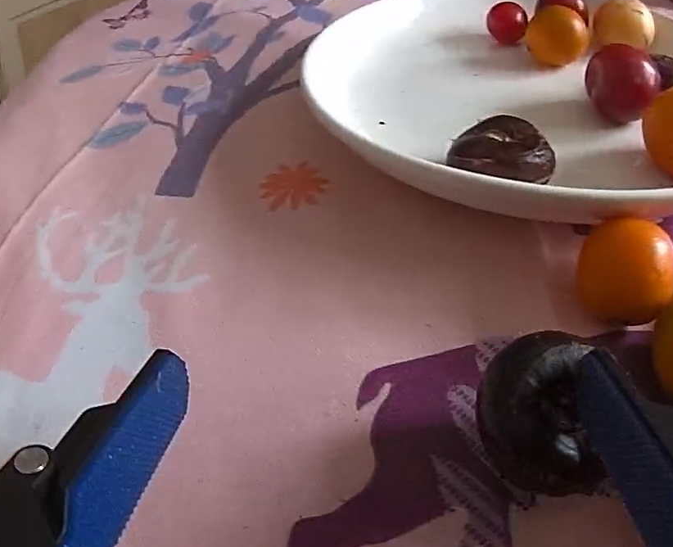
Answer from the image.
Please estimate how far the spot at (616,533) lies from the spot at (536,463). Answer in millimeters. It comes to 42 mm.
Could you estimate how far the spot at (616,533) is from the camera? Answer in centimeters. Roughly 11.2 cm.
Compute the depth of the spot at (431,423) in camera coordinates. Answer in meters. Somewhere near 0.148 m.
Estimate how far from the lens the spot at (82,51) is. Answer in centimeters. It's about 41.6 cm away.
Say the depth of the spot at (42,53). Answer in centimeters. Roughly 103.8 cm.
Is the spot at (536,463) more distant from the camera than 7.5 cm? Yep.
